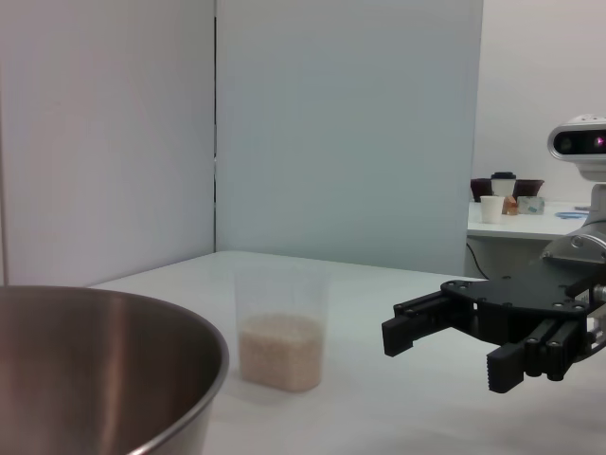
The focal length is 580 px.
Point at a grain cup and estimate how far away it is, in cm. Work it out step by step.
Location: (280, 300)
Opposite edges: (238, 328), (325, 328)
Apparent size = 325 - 238 = 87 px
Real size ≈ 6.0 cm
Depth = focal length * real size / apparent size = 580 * 6.0 / 87 = 40.0 cm
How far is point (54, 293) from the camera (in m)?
0.328
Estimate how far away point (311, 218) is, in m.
0.893
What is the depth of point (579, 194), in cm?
238.6
